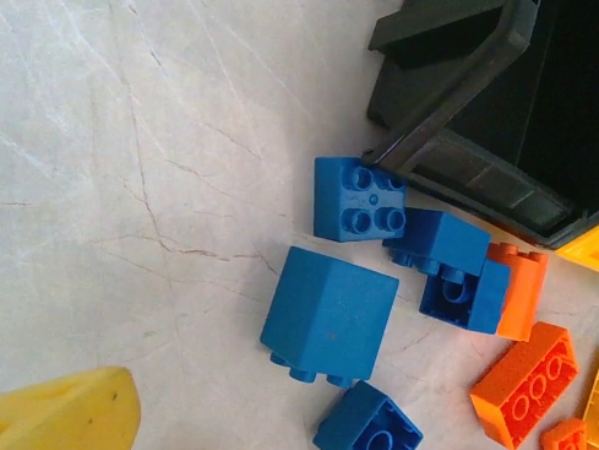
| distant one of the blue lego located at (366, 434), the orange brick located at (565, 440) | orange brick |
| the orange lego located at (532, 373) distance to camera (centimeters) | 25.7 |
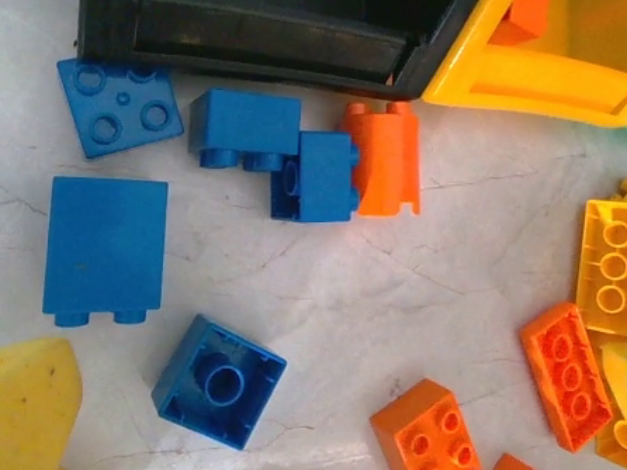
| distant one of the small blue plastic brick located at (214, 387), the orange brick located at (421, 429) | orange brick |
| the larger blue block located at (124, 109) distance to camera (centimeters) | 17.4 |
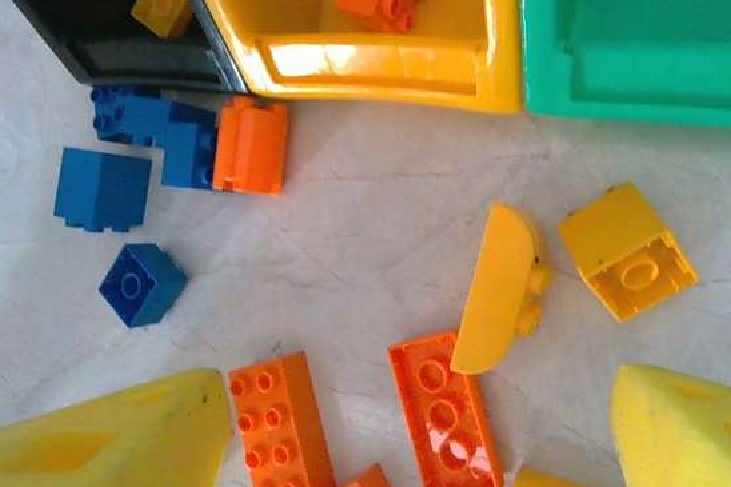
| distant one of the square yellow brick located at (626, 255), the smooth-sided orange brick located at (288, 462) | smooth-sided orange brick |
